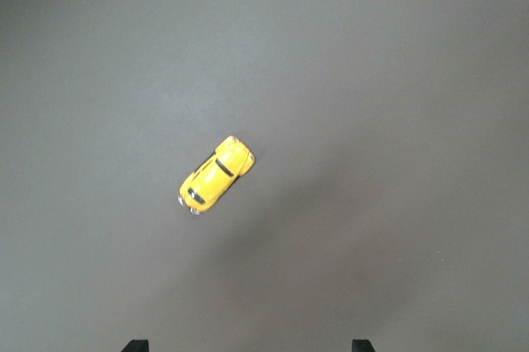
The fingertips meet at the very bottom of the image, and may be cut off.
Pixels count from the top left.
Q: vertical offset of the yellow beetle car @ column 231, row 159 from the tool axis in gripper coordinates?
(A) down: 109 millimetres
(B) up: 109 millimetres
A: B
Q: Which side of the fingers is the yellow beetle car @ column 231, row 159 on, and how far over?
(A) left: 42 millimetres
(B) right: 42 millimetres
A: A
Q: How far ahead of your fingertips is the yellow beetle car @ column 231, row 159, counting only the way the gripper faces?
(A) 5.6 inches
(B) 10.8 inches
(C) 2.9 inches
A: B
